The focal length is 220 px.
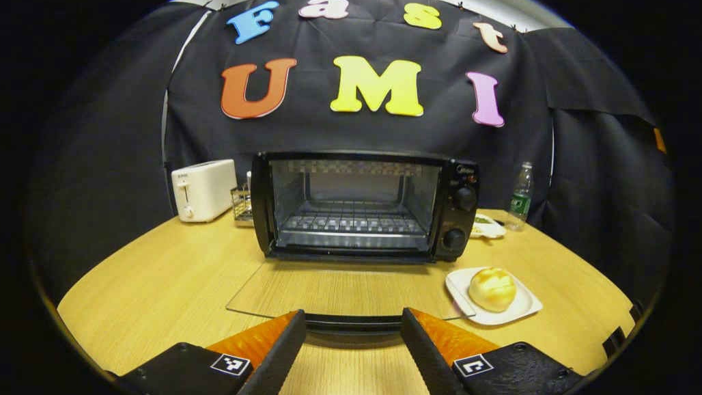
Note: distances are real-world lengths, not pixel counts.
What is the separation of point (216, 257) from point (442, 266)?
394 mm

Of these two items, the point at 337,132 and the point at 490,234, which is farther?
the point at 337,132

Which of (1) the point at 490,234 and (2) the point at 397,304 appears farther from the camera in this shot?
(1) the point at 490,234

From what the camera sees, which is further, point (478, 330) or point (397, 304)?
point (397, 304)

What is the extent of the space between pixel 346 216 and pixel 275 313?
24.3 cm

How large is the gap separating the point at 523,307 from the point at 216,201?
67.7 centimetres

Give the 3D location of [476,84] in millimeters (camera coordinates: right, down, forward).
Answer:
(492, -536, 657)

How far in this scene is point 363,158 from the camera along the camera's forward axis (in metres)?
0.278

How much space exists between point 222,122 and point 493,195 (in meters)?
1.098

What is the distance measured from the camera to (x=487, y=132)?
27.35 inches

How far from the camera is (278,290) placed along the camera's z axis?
0.257 meters

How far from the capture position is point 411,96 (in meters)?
0.682

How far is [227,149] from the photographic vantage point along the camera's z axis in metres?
0.696

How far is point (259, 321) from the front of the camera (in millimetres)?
197

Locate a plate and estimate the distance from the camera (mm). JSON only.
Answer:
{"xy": [524, 304], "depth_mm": 193}

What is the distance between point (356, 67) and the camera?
66.1cm

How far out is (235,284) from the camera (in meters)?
0.259

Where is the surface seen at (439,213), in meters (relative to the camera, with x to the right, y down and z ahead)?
(0.127, 0.024, 0.294)
